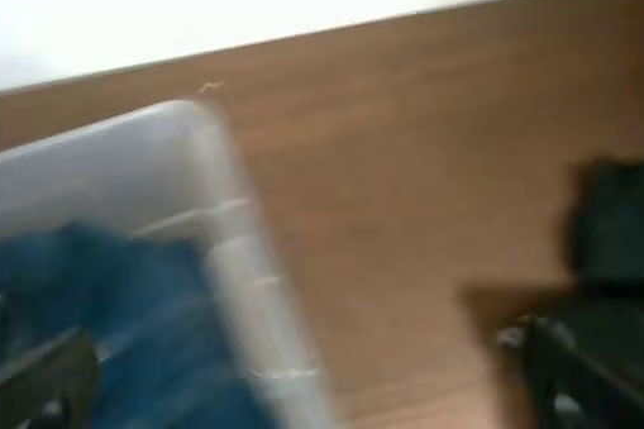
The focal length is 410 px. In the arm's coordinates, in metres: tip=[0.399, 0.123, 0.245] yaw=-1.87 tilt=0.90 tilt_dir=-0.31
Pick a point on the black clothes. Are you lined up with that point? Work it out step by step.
Black clothes: at (637, 227)
Spot straight below the gripper: (285, 391)
Gap right in the picture ~ 0.314 m
Gap up in the picture ~ 0.135 m
Picture right, in the arm's axes = (cos(yaw), sin(yaw)) = (cos(-1.87), sin(-1.87)) = (-0.295, -0.956)
Picture up, in the arm's axes = (-sin(yaw), cos(yaw)) = (0.956, -0.295)
Move = gap right * picture right + gap up * picture up = 0.314 * (-0.295, -0.956) + 0.135 * (0.956, -0.295) = (0.036, -0.340) m
Target = tip + move = (0.399, 0.123) + (0.036, -0.340) = (0.435, -0.217) m
Length of the move = sqrt(0.036**2 + (-0.340)**2) = 0.342 m
Lined up (within 0.02 m)? 0.342 >= 0.02, so no
